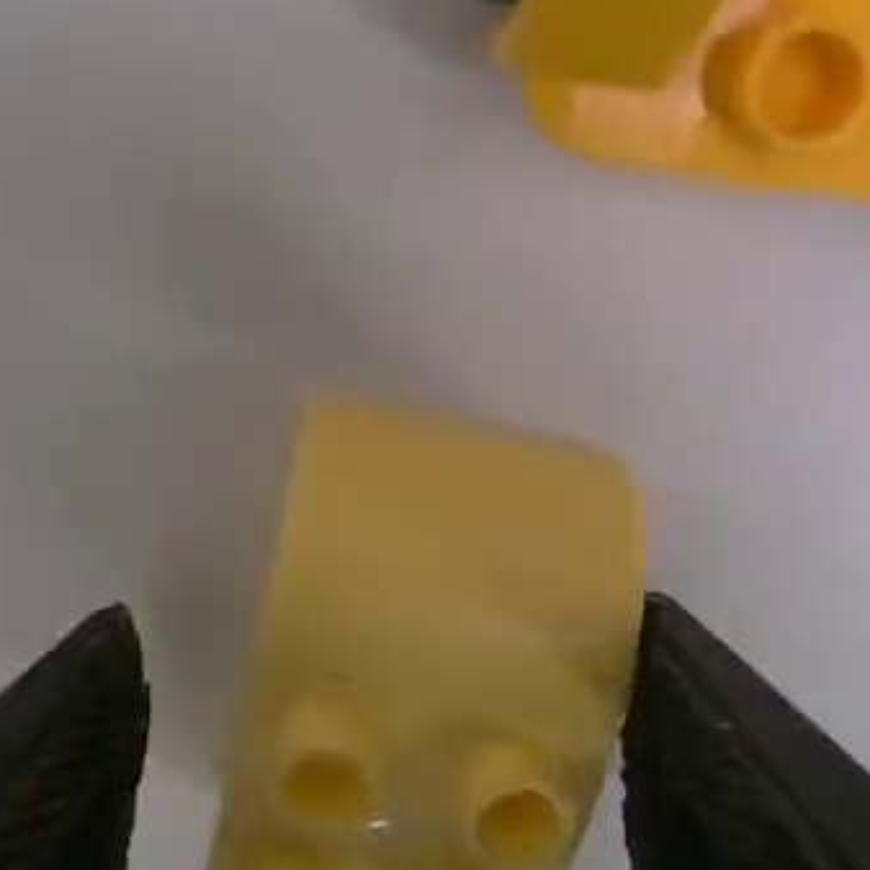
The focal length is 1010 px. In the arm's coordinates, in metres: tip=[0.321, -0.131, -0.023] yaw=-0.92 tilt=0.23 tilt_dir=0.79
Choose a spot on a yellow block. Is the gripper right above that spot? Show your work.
Yellow block: at (436, 698)
Spot straight below the gripper: (384, 655)
Error right in the picture ≈ 0.004 m
Error up in the picture ≈ 0.007 m, ignoring height (the point only appears below the landing spot because of the viewpoint)
Picture right, in the arm's axes = (cos(yaw), sin(yaw)) = (cos(-0.92), sin(-0.92)) = (0.606, -0.796)
Picture up, in the arm's axes = (-sin(yaw), cos(yaw)) = (0.796, 0.606)
Move = error right · picture right + error up · picture up = 0.004 · (0.606, -0.796) + 0.007 · (0.796, 0.606) = (0.008, 0.001) m
New position = tip + move = (0.321, -0.131) + (0.008, 0.001) = (0.329, -0.130) m
Distance to move = √(0.008² + 0.001²) = 0.008 m
Lined up (within 0.02 m)? 0.008 < 0.02, so yes
